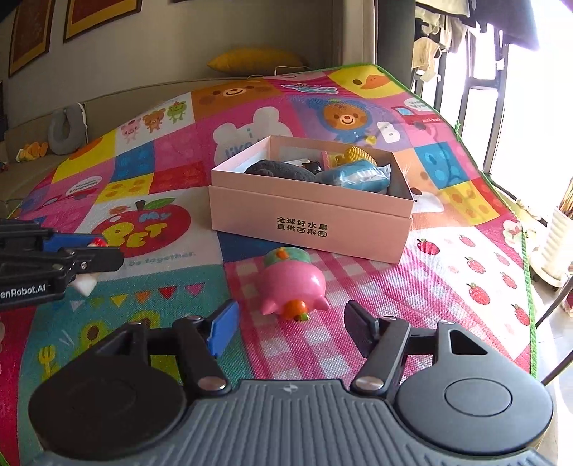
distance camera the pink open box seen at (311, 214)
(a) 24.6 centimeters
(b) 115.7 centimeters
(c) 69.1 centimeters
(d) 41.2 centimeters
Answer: (a)
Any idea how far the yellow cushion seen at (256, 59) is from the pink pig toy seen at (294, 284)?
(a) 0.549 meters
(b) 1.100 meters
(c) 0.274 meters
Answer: (b)
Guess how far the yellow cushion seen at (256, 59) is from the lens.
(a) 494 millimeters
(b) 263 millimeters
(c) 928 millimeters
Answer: (c)
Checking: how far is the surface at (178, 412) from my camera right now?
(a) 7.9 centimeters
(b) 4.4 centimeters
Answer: (b)
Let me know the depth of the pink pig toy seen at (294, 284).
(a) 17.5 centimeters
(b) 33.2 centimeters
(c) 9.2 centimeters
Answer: (a)
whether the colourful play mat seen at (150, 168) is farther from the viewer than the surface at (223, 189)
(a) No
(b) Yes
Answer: (b)
